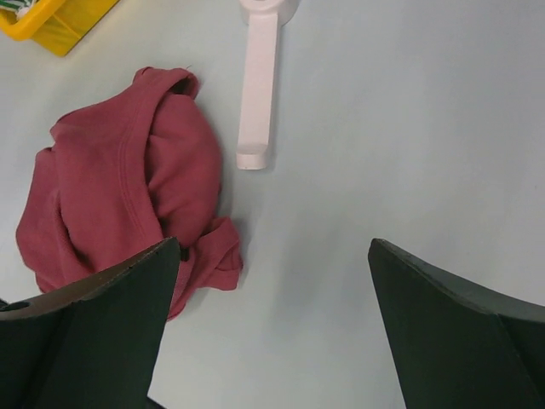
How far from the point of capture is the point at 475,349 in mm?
71

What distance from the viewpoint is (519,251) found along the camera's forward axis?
0.251 meters

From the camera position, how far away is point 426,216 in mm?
271

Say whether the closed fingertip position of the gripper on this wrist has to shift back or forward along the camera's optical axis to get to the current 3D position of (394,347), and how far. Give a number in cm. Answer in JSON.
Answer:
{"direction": "back", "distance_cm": 3.0}

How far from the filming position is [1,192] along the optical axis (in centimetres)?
38.0

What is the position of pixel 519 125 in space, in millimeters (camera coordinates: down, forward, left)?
(-66, 269, -198)

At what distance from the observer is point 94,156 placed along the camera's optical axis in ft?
0.859

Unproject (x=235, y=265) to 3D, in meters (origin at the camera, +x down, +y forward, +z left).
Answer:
(0.049, 0.280, 0.034)

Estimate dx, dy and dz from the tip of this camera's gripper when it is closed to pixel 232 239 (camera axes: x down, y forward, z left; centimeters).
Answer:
(1.0, 12.4, 3.4)

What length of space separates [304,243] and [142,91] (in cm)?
20.5

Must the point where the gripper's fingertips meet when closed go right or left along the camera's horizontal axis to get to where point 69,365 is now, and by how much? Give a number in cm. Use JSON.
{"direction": "left", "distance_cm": 4.4}

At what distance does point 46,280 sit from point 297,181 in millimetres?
238

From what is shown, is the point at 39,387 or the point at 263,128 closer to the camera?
the point at 39,387

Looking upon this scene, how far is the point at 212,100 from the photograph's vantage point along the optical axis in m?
0.340

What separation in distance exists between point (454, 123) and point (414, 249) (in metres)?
0.113

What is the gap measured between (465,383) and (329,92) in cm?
27.9

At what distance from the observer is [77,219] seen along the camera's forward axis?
0.258 meters

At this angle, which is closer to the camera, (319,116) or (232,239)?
(232,239)

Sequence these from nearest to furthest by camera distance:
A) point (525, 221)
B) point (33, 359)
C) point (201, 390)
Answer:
point (33, 359)
point (525, 221)
point (201, 390)

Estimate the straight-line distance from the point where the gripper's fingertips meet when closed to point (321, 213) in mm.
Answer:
147

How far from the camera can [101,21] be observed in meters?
0.400

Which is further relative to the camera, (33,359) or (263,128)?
(263,128)

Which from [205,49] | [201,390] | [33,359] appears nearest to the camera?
[33,359]

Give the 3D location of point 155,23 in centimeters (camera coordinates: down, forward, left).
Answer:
(-21.1, 38.0, 13.9)

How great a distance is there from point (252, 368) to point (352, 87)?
0.264 metres

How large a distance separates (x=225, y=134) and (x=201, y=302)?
0.529 feet

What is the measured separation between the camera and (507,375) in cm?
6.2
